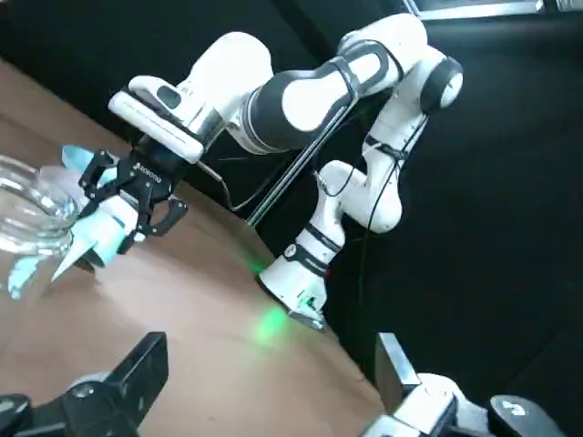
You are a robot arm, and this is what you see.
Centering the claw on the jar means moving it 4.8in to the left and 2.1in up.
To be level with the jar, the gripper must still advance 1.0in.
